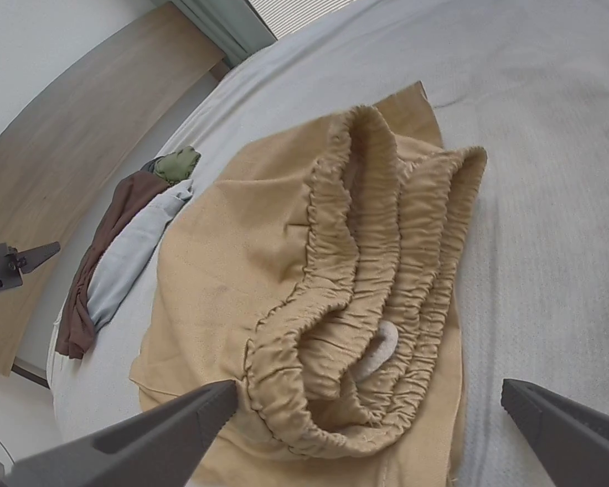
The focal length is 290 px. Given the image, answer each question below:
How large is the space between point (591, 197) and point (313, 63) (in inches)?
20.10

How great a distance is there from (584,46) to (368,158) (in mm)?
208

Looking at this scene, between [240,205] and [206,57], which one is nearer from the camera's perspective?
[240,205]

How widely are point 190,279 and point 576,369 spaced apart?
184 millimetres

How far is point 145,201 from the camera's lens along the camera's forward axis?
509 millimetres

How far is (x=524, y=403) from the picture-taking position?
0.202 ft

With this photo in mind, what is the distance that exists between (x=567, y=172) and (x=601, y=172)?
17 millimetres

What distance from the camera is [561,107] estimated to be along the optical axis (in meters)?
0.115

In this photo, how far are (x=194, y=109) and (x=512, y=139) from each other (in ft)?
4.297

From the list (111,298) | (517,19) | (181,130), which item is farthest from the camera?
(181,130)

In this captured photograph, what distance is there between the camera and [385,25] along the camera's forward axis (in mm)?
392

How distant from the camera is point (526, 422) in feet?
0.196

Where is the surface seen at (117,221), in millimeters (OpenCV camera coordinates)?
(-380, -42, 545)

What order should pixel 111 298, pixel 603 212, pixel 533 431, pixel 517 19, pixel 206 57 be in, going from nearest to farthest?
pixel 533 431 → pixel 603 212 → pixel 517 19 → pixel 111 298 → pixel 206 57

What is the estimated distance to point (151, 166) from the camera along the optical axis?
1.928 ft

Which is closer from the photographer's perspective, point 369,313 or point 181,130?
point 369,313

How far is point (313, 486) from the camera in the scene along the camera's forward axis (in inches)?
3.74

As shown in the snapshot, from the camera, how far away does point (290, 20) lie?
1.090m

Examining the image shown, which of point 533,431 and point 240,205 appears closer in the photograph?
point 533,431

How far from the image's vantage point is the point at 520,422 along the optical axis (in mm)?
64

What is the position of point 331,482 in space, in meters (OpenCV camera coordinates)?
(0.006, 0.092, 0.092)

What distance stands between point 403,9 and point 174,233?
1.757 ft

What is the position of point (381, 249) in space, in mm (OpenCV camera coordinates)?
(31, 2, 114)
